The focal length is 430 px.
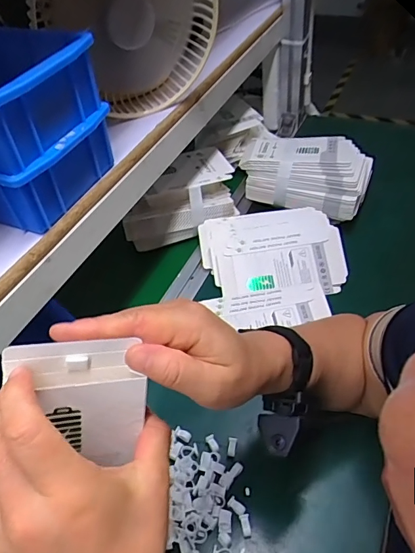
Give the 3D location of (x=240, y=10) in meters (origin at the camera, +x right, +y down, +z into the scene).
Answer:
(0.056, -0.460, 0.751)

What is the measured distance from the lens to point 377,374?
1.273ft

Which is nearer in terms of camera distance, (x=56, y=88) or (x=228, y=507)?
(x=56, y=88)

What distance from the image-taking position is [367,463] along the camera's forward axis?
444 mm

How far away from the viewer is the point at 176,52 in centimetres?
53.5

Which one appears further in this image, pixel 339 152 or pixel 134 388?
pixel 339 152

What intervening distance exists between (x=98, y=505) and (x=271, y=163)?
56.2 centimetres

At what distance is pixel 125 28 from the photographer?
463mm

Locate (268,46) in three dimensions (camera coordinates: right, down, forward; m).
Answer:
(0.102, -0.387, 0.732)

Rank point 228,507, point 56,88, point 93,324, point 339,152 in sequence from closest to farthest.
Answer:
1. point 93,324
2. point 56,88
3. point 228,507
4. point 339,152

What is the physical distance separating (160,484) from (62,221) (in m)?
0.249

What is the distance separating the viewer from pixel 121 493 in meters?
0.223

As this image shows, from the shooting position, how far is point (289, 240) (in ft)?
2.037

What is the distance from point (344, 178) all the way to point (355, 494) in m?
0.420

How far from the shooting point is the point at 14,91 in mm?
301

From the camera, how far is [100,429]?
25.8cm

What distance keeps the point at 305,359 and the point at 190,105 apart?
0.366 metres

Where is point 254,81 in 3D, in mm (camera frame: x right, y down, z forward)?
(92, -381, 851)

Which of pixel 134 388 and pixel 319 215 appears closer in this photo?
pixel 134 388

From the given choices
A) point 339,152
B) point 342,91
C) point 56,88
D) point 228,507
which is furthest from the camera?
point 342,91

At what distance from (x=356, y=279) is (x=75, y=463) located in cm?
48.4

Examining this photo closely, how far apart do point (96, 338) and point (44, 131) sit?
0.647 ft

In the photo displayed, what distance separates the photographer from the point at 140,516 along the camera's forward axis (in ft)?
0.740
